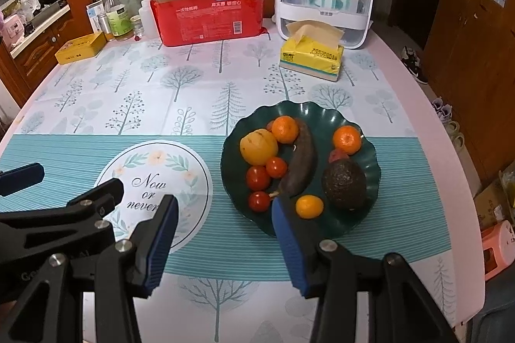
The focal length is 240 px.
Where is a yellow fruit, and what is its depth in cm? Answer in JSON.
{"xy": [259, 145], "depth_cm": 31.2}
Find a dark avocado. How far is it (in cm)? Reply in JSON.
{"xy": [343, 182], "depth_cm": 26.3}
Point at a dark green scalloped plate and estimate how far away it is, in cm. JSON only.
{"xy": [334, 222], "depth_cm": 26.7}
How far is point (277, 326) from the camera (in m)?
0.206
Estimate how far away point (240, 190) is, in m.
0.309
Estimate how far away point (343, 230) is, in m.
0.251
